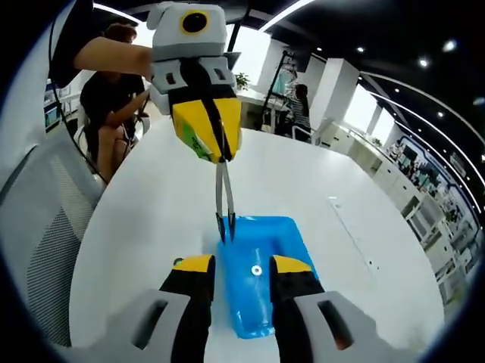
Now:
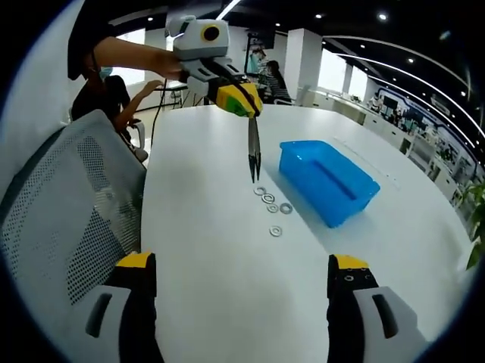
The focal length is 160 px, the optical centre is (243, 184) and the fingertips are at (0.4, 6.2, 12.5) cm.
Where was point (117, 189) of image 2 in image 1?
[69, 216]
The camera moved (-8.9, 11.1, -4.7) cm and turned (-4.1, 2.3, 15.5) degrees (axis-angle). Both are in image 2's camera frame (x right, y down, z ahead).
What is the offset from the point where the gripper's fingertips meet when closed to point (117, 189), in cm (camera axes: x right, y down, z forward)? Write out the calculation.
Same point in image 1: (69, 216)
Lens distortion: too large to triangulate
Estimated depth ≈ 19.6 cm
Right of the camera ≈ -20.0 cm
Down from the camera ≈ 0.8 cm
Offset = (right, down, depth) − fingertips = (-20.0, 0.8, 19.6) − (0.4, 6.2, 12.5) = (-20.4, -5.4, 7.1) cm
If I closed now, would that point be between the fingertips? no
